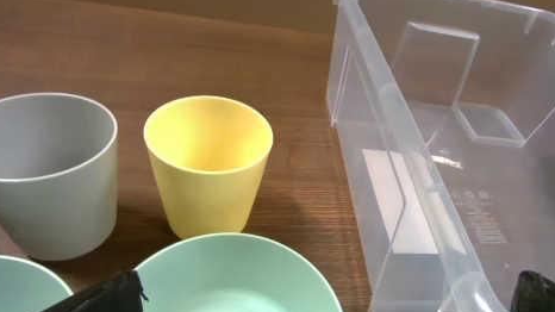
need to line up on the mint bowl at (239, 307), how much each way -> Left by 56 mm; down by 121 mm
How far does the TCP still need to travel forward to reach the level of the mint bowl at (239, 307)? -> 104 mm
